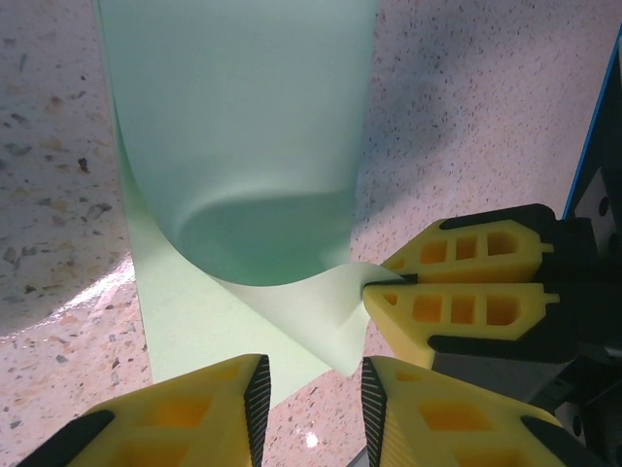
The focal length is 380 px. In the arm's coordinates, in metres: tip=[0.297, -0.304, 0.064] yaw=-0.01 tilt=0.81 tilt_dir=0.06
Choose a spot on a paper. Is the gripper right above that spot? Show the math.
Paper: pixel (238, 96)
Where the gripper would land: (201, 289)
Offset right in the picture: about 0.019 m
Offset up in the picture: about 0.060 m
Picture right, in the arm's axes = (cos(yaw), sin(yaw)) = (cos(-0.01), sin(-0.01)) = (1.000, -0.010)
Picture up, in the arm's axes = (-sin(yaw), cos(yaw)) = (0.010, 1.000)
Move = offset right * picture right + offset up * picture up = 0.019 * (1.000, -0.010) + 0.060 * (0.010, 1.000) = (0.020, 0.060) m
Target = tip + move = (0.297, -0.304) + (0.020, 0.060) = (0.317, -0.244) m
Distance to move = sqrt(0.020^2 + 0.060^2) = 0.063 m
Lined up (within 0.02 m)? 0.063 >= 0.02, so no
